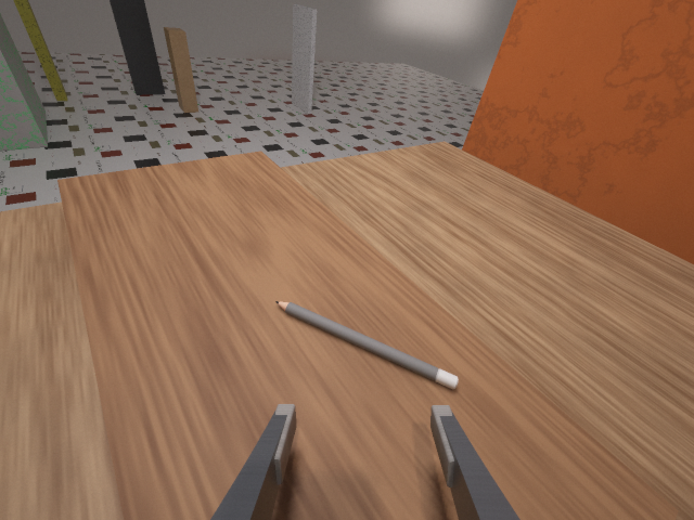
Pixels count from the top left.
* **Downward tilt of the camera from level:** 40°
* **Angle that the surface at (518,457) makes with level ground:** 0°
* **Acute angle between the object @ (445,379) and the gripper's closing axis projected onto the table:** 23°
